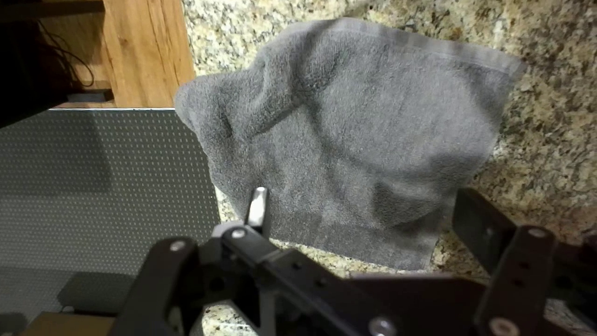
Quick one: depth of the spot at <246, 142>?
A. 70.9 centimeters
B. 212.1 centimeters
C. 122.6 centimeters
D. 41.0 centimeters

D.

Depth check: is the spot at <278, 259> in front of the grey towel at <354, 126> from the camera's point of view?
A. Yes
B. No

A.

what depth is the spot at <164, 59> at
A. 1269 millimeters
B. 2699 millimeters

A.

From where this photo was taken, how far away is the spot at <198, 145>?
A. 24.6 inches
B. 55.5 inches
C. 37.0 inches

B.

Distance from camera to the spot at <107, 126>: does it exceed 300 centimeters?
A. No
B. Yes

A.

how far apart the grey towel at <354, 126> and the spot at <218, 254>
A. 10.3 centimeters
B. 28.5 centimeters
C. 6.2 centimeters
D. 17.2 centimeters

B.

